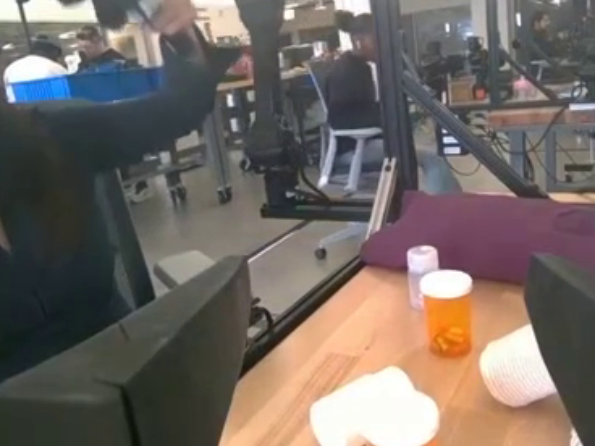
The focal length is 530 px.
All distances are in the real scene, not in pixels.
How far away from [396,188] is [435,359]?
36.1 centimetres

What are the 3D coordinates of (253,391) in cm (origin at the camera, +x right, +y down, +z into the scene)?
(-3.7, 14.5, 46.5)

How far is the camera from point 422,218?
2.259 ft

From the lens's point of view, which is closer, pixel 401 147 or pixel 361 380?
pixel 361 380

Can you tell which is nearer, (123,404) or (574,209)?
(123,404)

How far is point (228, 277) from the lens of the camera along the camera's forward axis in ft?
0.315

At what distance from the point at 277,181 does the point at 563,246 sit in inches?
20.00

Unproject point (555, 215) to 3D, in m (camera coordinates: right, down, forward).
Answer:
(0.301, -0.008, 0.587)

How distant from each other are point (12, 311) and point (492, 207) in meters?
0.556

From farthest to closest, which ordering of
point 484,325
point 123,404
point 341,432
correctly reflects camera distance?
point 484,325 → point 341,432 → point 123,404

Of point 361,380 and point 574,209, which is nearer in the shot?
point 361,380

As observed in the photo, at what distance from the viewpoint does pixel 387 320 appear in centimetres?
54.2

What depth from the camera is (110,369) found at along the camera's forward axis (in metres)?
0.065

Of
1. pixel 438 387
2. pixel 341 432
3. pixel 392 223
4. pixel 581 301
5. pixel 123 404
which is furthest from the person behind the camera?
pixel 392 223

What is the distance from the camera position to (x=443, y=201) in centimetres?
69.1

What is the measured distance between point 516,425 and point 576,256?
23.9 centimetres

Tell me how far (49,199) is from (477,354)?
488 millimetres

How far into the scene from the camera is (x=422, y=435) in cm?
29.0

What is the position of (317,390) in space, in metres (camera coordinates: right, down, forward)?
(0.018, 0.141, 0.451)

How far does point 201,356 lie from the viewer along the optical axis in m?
0.082

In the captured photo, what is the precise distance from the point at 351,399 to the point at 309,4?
439.7cm

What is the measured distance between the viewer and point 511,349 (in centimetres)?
37.7

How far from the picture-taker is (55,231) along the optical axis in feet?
2.028
